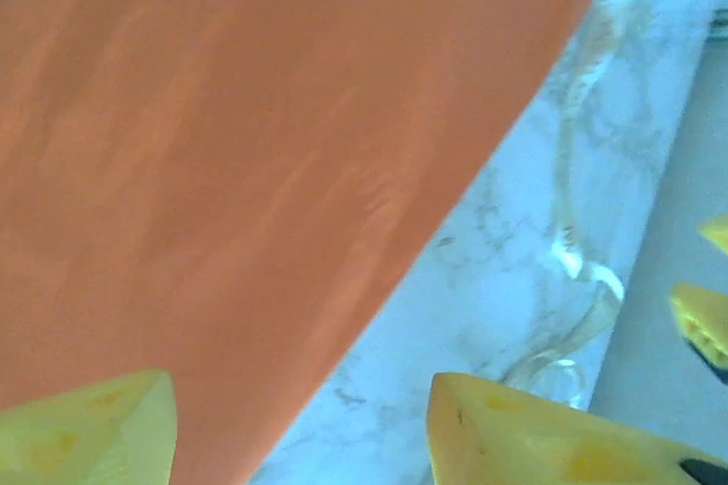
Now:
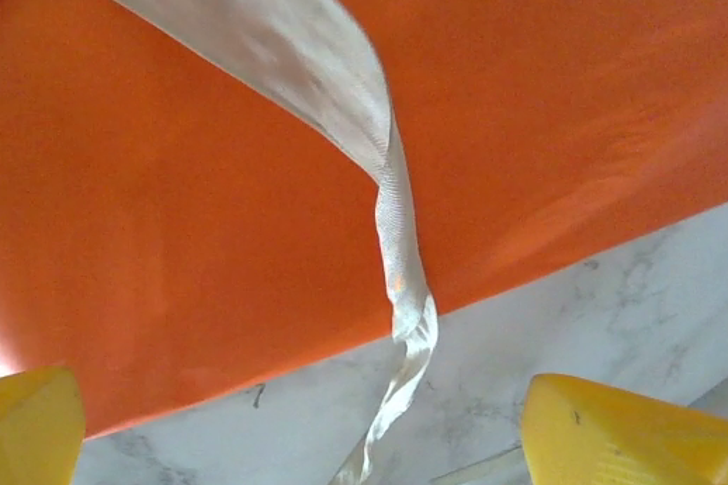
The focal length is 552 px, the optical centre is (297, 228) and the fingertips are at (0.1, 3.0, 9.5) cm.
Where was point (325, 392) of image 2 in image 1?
[304, 469]
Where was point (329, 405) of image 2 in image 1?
[317, 475]
